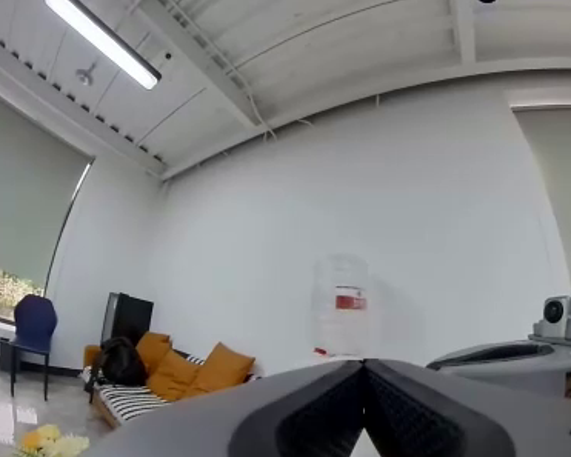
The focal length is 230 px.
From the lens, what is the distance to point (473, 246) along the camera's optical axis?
915 millimetres

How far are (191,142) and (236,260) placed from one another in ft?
6.654

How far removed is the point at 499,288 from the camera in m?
0.760

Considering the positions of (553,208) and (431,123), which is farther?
(431,123)

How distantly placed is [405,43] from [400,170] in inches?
42.60

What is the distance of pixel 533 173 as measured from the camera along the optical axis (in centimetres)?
81.2

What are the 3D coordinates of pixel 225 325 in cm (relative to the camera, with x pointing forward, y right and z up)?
(178.1, -49.0, -73.6)

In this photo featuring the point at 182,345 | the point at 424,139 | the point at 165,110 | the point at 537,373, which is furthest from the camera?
the point at 165,110

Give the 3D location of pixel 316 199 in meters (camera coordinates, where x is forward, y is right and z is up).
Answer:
(1.714, 0.220, 0.218)

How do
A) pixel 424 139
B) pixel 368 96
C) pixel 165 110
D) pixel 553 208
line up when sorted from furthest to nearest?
pixel 165 110 > pixel 368 96 > pixel 424 139 > pixel 553 208

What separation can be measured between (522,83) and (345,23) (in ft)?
4.789

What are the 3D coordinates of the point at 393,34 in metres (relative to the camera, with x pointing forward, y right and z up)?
(1.356, 0.699, 1.513)

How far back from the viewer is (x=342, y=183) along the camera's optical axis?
1.624m

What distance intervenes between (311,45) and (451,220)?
5.712 ft

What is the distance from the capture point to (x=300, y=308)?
1417mm

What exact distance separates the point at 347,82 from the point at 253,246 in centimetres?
164.5

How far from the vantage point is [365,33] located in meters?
1.425

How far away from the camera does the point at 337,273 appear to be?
1.049 meters

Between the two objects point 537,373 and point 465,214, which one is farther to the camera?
point 465,214

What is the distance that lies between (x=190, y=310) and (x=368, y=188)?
1.894 meters

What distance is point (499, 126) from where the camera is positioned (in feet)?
3.390

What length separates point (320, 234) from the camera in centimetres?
155.3

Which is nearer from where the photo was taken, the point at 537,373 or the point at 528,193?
the point at 537,373
